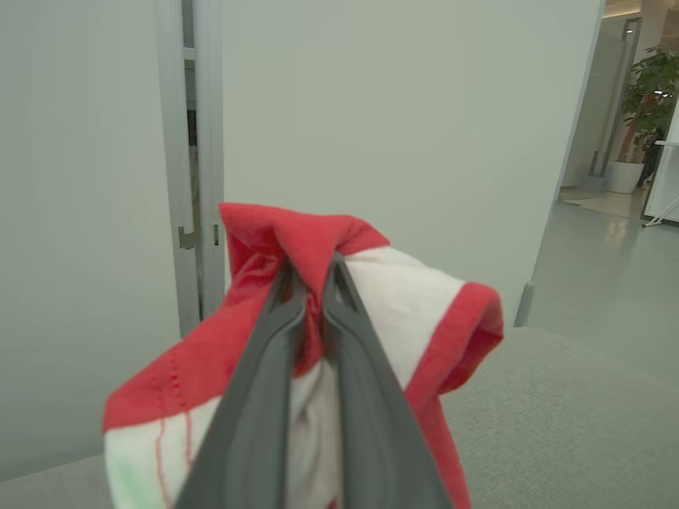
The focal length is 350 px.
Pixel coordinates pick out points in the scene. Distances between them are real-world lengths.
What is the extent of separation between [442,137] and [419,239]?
0.720ft

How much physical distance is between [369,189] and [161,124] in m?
0.380

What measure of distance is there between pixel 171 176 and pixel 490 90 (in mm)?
680

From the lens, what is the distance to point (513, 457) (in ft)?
1.108

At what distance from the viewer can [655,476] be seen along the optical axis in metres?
0.336

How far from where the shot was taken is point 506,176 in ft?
2.900

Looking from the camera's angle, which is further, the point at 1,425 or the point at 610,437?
the point at 1,425

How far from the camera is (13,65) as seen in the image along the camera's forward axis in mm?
331

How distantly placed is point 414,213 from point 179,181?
0.479m

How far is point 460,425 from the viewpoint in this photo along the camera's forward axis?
0.369m

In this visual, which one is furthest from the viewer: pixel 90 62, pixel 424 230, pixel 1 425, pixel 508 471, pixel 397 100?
pixel 424 230

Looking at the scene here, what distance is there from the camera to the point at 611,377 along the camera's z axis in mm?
490

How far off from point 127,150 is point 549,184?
103.7 cm

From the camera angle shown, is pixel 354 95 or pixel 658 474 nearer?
pixel 658 474

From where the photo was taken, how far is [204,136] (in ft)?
1.556

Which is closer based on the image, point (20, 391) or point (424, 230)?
point (20, 391)

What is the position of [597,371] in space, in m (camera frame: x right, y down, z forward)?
(0.351, 0.160, 0.501)

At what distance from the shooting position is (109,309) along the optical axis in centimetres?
47.4

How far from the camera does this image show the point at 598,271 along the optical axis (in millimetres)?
2110

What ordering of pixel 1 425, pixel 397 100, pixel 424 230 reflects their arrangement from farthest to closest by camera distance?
pixel 424 230 → pixel 397 100 → pixel 1 425

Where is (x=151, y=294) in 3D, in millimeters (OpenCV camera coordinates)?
(-288, 62, 503)

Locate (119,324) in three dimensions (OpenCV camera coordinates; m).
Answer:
(-0.333, 0.108, 0.490)

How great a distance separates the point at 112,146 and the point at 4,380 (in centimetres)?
36.5
